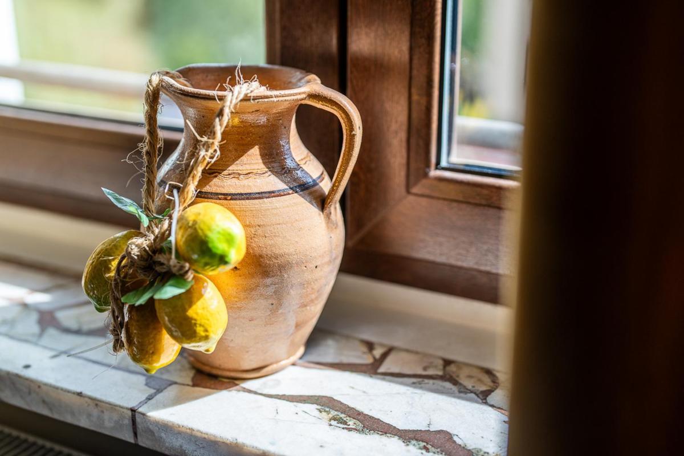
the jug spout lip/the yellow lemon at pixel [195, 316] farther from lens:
The jug spout lip
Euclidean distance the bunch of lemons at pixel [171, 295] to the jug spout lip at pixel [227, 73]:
24.4 cm
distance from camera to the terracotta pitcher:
87.5 cm
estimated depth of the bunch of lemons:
79.1 cm
